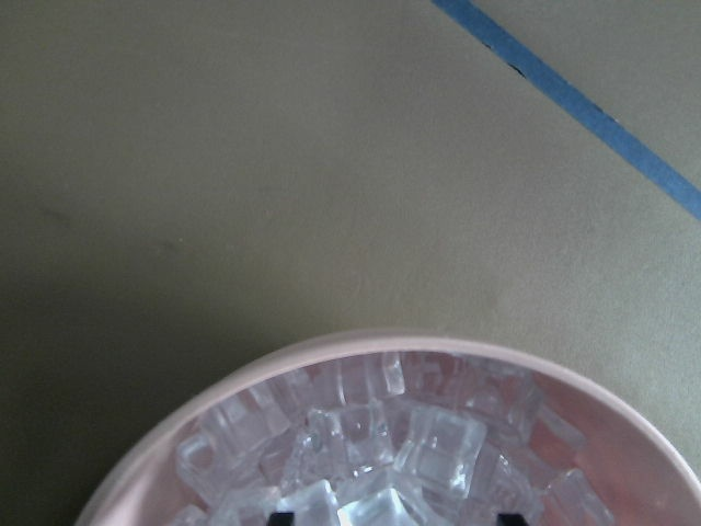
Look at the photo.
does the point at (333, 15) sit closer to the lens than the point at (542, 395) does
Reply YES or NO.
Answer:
NO
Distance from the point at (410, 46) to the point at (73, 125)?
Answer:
0.145 m or so.
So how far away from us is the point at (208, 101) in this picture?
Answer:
It's 0.213 m away.
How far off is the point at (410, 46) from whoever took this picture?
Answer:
Close to 0.214 m.
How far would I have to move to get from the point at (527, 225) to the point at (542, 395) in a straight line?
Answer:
About 0.083 m, straight-line.
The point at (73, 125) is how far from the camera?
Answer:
Estimated at 0.211 m.
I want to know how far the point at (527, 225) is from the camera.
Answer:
It's about 0.228 m away.
